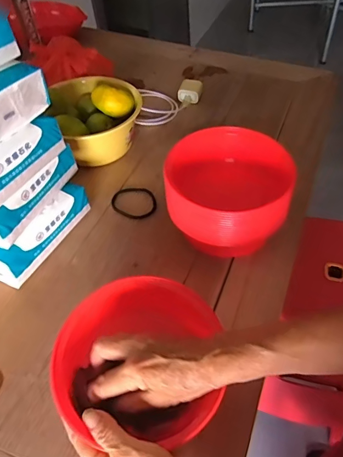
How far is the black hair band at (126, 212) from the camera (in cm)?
61.8
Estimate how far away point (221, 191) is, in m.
0.491
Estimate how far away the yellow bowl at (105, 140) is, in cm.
67.5
